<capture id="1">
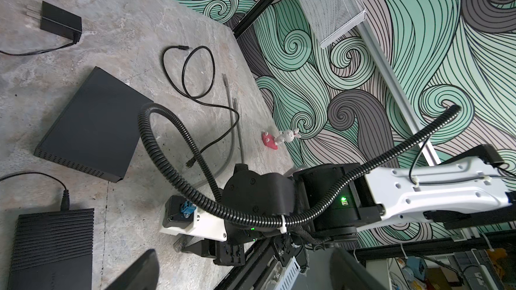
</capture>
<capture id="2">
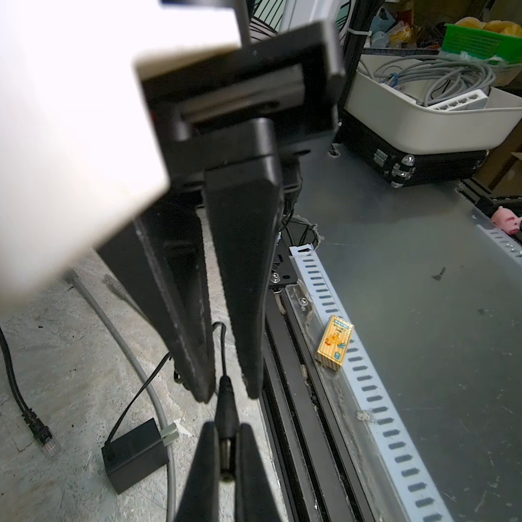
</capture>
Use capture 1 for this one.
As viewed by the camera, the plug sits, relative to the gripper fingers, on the left.
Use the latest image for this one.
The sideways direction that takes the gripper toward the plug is left.
